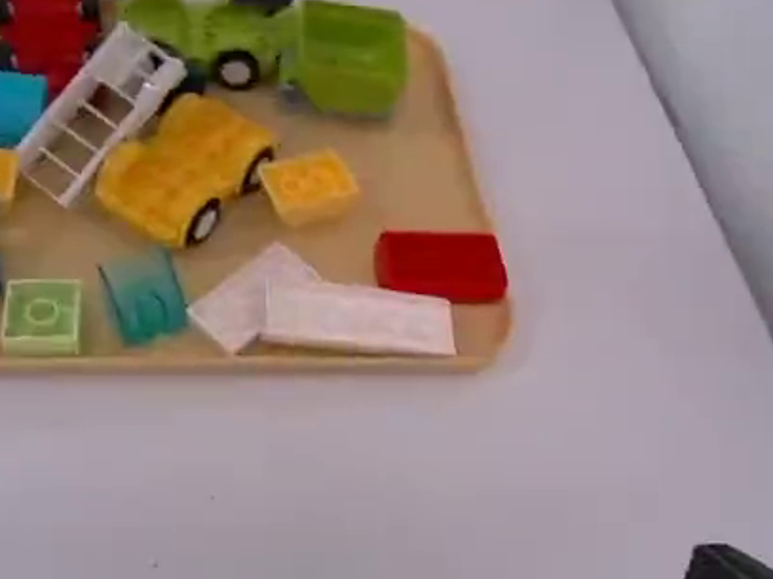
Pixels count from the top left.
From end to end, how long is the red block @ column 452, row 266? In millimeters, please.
68 mm

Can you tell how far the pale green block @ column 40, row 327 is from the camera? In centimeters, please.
32.8 cm

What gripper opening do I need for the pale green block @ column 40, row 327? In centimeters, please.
3.4 cm

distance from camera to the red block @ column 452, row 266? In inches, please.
15.3 in

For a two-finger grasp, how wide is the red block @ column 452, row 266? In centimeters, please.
3.5 cm

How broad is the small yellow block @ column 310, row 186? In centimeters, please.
4.8 cm

